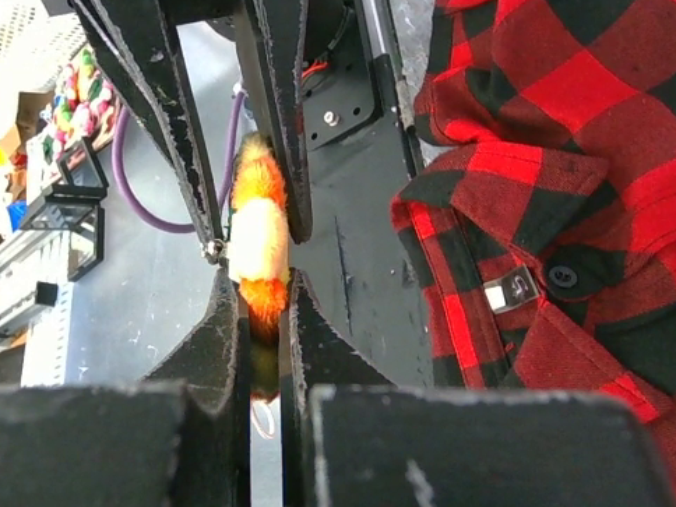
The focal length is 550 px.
Question: Within the camera frame, is the garment at (574, 90) situated up or down from the black button at (562, 275)?
Answer: up

Question: Judging by the photo, are the gripper fingertips left of the black button at (562, 275) or right of it?
Answer: left

Question: Quick check: is the hand left or right of the garment at (574, 90) in the frame?
Answer: left

Question: In the direction the gripper is pointing, would moving 5.6 cm take the fingertips beyond the garment at (574, 90)? Return a boolean.
Answer: false

